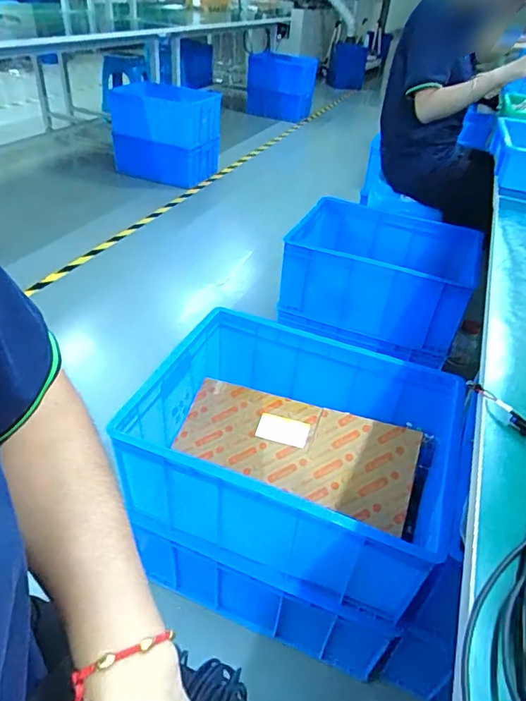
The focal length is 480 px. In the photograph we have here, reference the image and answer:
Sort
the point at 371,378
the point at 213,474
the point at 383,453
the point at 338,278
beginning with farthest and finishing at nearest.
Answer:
the point at 338,278
the point at 371,378
the point at 383,453
the point at 213,474

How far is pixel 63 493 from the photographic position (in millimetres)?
306

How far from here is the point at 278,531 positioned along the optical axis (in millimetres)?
763

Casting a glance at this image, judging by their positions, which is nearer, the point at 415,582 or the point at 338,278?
the point at 415,582

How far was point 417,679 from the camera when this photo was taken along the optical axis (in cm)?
84.9

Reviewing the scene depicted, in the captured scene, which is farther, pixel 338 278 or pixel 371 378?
pixel 338 278

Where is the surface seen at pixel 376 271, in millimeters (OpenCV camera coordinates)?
(312, -215, 1318)

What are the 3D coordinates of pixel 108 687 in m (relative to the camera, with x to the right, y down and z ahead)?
(-0.083, 0.181, 0.259)

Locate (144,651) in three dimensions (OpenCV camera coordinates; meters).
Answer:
(-0.067, 0.170, 0.271)

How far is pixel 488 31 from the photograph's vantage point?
1.92 m

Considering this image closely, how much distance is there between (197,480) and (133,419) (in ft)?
0.54

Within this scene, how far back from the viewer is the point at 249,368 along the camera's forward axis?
1.07 meters

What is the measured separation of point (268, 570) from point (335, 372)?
401mm

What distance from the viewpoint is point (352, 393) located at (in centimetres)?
100.4

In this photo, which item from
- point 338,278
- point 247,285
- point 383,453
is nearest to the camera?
point 383,453

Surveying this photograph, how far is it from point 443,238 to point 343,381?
31.12 inches

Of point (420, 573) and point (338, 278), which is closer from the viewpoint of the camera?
point (420, 573)

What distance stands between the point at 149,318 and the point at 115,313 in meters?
0.16

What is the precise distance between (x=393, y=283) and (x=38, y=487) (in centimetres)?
117.2

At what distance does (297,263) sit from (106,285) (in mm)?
1211

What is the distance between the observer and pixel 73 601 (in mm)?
280

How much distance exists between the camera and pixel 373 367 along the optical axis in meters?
0.97

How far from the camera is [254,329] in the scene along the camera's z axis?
3.361ft
